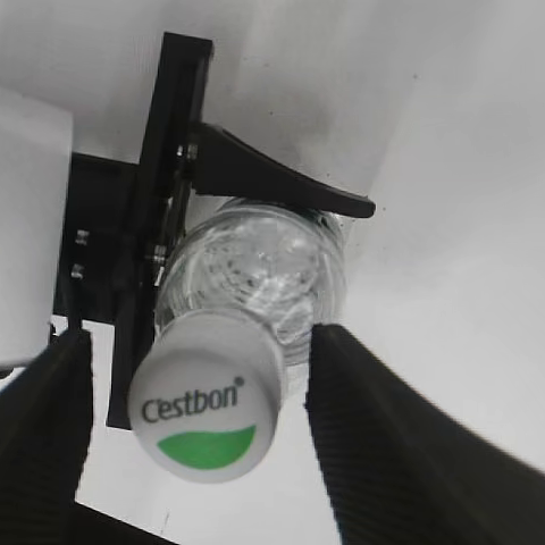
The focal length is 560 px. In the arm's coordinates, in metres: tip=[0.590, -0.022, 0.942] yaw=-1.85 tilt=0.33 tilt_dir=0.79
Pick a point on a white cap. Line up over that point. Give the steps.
White cap: pixel (206, 397)
Spot straight below the gripper: (201, 368)
Offset right in the picture ≈ 0.004 m
Offset up in the picture ≈ -0.001 m
Picture right, in the arm's axes = (cos(yaw), sin(yaw)) = (cos(-1.85), sin(-1.85)) = (-0.276, -0.961)
Picture up, in the arm's axes = (-sin(yaw), cos(yaw)) = (0.961, -0.276)
Move = offset right × picture right + offset up × picture up = 0.004 × (-0.276, -0.961) + (-0.001) × (0.961, -0.276) = (-0.002, -0.004) m
Goal = tip + move = (0.590, -0.022) + (-0.002, -0.004) = (0.588, -0.026) m
Distance to move = √((-0.002)² + (-0.004)²) = 0.004 m
Lined up already (within 0.02 m)? 0.004 < 0.02, so yes
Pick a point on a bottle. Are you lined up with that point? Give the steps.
Bottle: pixel (256, 267)
Spot straight below the gripper: (201, 368)
Offset right in the picture ≈ 0.002 m
Offset up in the picture ≈ 0.008 m
Picture right, in the arm's axes = (cos(yaw), sin(yaw)) = (cos(-1.85), sin(-1.85)) = (-0.276, -0.961)
Picture up, in the arm's axes = (-sin(yaw), cos(yaw)) = (0.961, -0.276)
Move = offset right × picture right + offset up × picture up = 0.002 × (-0.276, -0.961) + 0.008 × (0.961, -0.276) = (0.007, -0.004) m
Goal = tip + move = (0.590, -0.022) + (0.007, -0.004) = (0.597, -0.026) m
Distance to move = √(0.007² + (-0.004)²) = 0.008 m
Lined up (within 0.02 m)? 0.008 < 0.02, so yes
